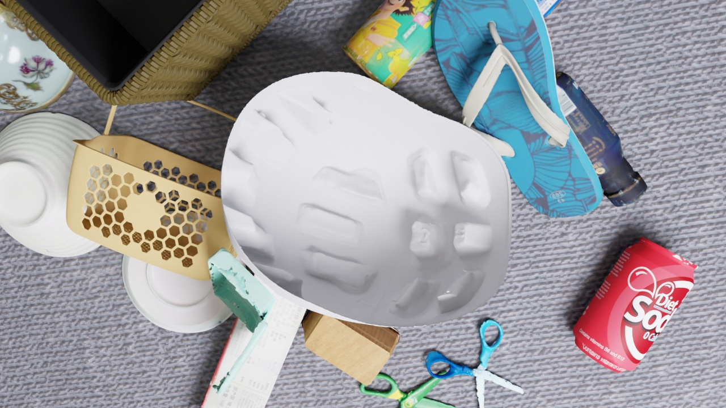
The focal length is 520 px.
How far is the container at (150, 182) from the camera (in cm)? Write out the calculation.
Opposite edges: (74, 152), (235, 255)
Real span ≈ 20.3 cm
Apparent span = √((235 - 74)² + (255 - 152)²) = 191 px
Distance = focal length × real span / apparent span = 520 × 20.3 / 191 = 55.3 cm
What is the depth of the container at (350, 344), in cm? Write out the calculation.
Opposite edges: (307, 311), (386, 362)
Real span ≈ 11.0 cm
Apparent span = √((386 - 307)² + (362 - 311)²) = 94 px
Distance = focal length × real span / apparent span = 520 × 11.0 / 94 = 60.9 cm
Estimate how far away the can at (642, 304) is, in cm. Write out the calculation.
Opposite edges: (669, 251), (596, 361)
Real span ≈ 14.9 cm
Apparent span = √((669 - 596)² + (361 - 251)²) = 132 px
Distance = focal length × real span / apparent span = 520 × 14.9 / 132 = 58.7 cm
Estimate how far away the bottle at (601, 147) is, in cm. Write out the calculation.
Opposite edges: (557, 72), (633, 202)
Real span ≈ 16.3 cm
Apparent span = √((633 - 557)² + (202 - 72)²) = 151 px
Distance = focal length × real span / apparent span = 520 × 16.3 / 151 = 56.1 cm
